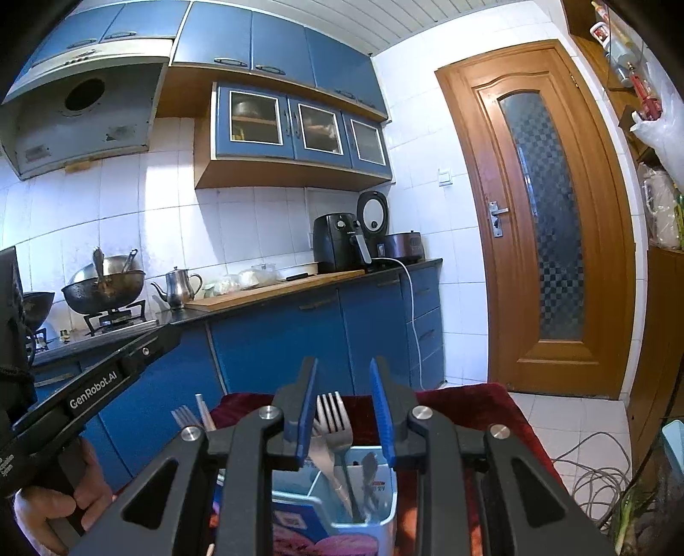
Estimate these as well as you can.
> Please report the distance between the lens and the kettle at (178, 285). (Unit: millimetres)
886 mm.
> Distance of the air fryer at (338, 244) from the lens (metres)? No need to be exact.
1.18 m.
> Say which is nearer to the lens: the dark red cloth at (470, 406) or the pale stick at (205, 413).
The pale stick.
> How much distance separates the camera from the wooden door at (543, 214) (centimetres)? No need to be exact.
94 cm.
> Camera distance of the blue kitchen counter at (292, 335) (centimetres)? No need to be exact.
79 cm.
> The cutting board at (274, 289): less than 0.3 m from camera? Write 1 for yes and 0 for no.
0
